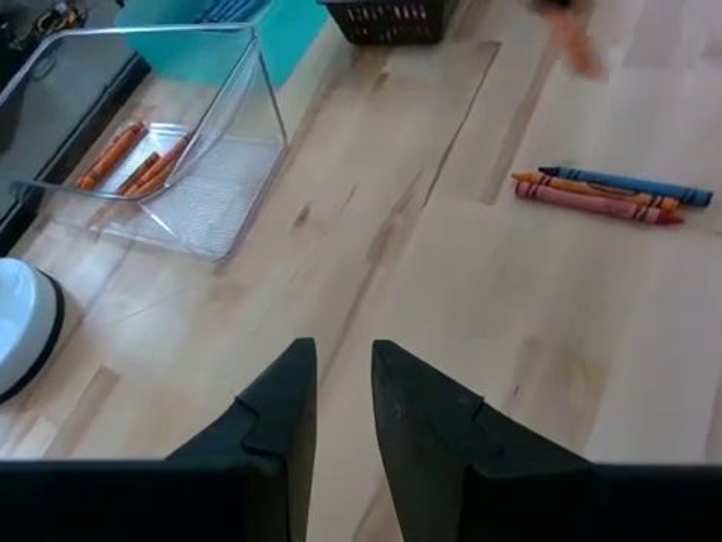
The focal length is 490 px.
Input: Going 300 mm along the direction the fingers point: short of the blue crayon near column 692, row 196 still? Write 1 for yes and 0 for no.
Output: 0
Input: How close are the fingertips to the orange crayon near column 632, row 196, distance-wise? (in mm) No need to be exact.
Output: 265 mm.
Input: Is the gripper going to be short of the black basket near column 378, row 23 even after moving 200 mm in the direction it points? Write 1 for yes and 0 for no.
Output: 1
Input: Align with the blue crayon near column 692, row 196: left or right?
Output: Right.
Input: What is the vertical displacement of the black basket from the gripper axis in the gripper's own frame? (in mm) No need to be exact.
Output: Up: 115 mm.
Input: How far do I shift left or right to line up with the black basket? (in mm) No need to be exact.
Output: Right: 54 mm.
